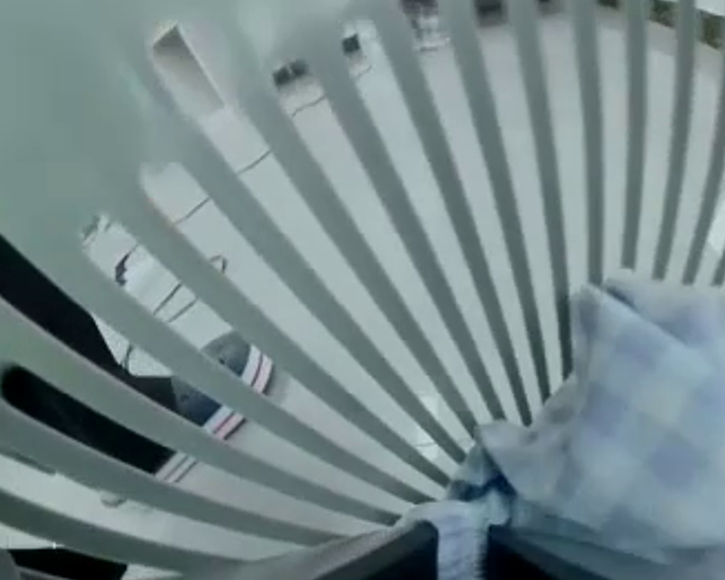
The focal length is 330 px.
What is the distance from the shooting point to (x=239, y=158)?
1.162 metres

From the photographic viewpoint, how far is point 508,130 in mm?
557

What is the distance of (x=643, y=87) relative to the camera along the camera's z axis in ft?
0.257

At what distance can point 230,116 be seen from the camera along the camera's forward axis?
2.081 metres

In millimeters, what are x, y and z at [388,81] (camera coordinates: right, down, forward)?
(53, -730, 1140)

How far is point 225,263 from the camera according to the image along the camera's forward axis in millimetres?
613

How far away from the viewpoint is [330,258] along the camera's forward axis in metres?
0.490

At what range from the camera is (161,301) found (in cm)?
64.4

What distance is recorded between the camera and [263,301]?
0.475 meters

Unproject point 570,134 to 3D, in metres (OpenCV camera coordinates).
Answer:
(0.321, -0.277, 0.478)

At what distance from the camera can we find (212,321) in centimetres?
48.9

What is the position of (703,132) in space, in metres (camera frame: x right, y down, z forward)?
(0.532, -0.311, 0.370)
